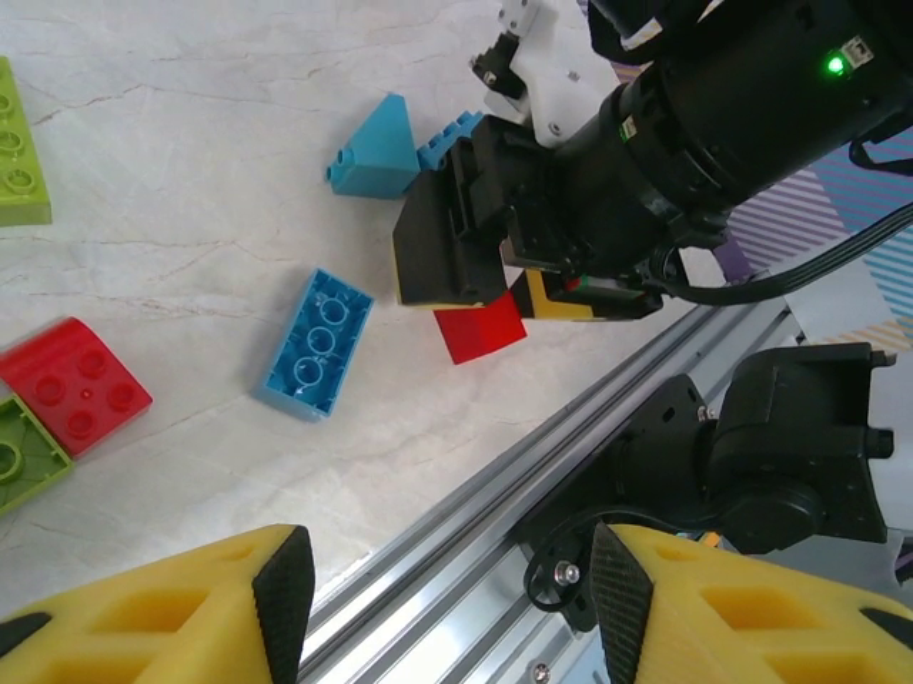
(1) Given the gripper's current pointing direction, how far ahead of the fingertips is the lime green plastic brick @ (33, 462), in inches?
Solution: 3 inches
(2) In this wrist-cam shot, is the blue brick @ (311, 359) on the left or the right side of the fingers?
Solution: left
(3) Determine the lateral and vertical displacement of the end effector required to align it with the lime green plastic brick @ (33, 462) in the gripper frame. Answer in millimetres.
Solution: left by 140 millimetres, down by 45 millimetres
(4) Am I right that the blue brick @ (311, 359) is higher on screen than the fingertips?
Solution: yes
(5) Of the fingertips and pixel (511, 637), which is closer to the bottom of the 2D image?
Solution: pixel (511, 637)
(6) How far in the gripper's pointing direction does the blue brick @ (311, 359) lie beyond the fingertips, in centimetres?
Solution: 15 centimetres
